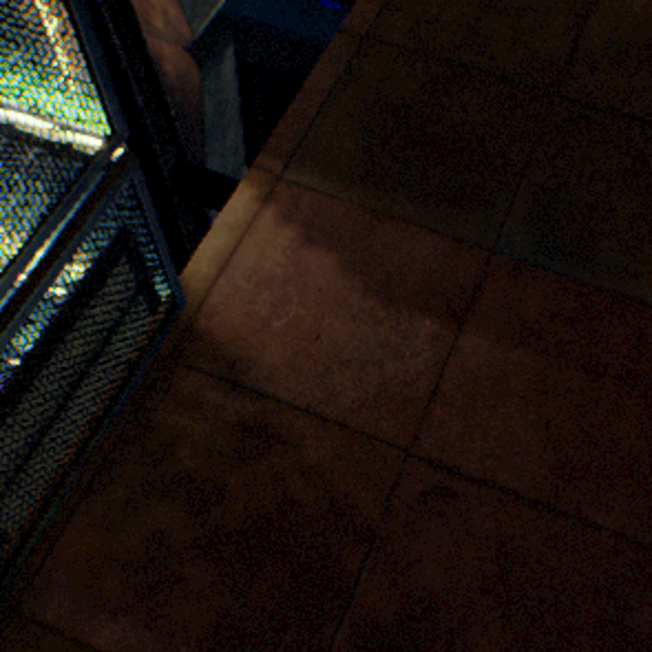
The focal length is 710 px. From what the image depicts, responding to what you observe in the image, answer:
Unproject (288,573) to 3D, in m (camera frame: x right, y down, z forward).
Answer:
(-0.18, 1.25, 3.45)

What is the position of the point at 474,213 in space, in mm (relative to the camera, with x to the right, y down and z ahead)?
(975, -715, 4666)

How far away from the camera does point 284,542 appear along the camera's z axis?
3.54 metres

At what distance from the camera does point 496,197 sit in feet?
15.5

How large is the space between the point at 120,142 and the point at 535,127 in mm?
3130

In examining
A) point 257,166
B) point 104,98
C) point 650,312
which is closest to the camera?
point 104,98

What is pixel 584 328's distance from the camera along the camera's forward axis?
4.19 meters

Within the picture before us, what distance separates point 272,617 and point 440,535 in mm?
939

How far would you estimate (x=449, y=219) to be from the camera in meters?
4.64

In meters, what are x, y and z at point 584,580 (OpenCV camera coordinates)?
(1.31, 1.29, 3.40)

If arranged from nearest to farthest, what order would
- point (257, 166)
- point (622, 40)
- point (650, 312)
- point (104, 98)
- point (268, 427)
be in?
point (104, 98) → point (268, 427) → point (650, 312) → point (257, 166) → point (622, 40)

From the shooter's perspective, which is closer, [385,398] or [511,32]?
[385,398]

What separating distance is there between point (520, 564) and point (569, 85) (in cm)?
357

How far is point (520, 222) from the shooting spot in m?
4.62

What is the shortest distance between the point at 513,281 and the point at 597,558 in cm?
173

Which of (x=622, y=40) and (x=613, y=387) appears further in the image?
(x=622, y=40)

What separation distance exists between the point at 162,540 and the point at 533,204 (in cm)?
312

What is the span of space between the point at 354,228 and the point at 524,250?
1.09 m

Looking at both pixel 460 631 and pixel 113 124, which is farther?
pixel 460 631

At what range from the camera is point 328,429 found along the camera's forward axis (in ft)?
12.7

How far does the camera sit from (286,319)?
4247mm

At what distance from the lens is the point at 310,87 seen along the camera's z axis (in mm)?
5291

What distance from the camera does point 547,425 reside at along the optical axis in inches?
152
